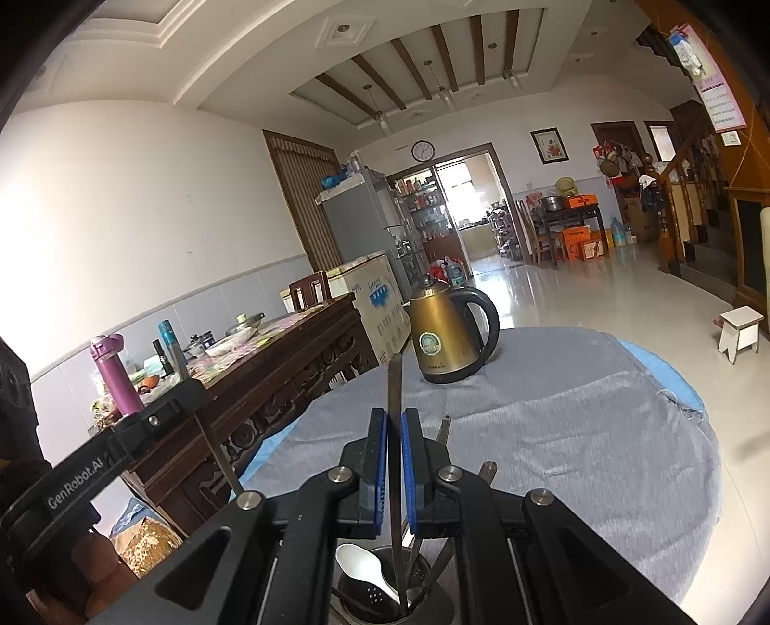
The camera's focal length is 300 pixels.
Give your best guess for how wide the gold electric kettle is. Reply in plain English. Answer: The real width of the gold electric kettle is roughly 19.3 cm.
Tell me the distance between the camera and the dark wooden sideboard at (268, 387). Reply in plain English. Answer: The dark wooden sideboard at (268, 387) sits 70.3 cm from the camera.
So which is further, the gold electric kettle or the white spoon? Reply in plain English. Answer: Of the gold electric kettle and the white spoon, the camera is farther from the gold electric kettle.
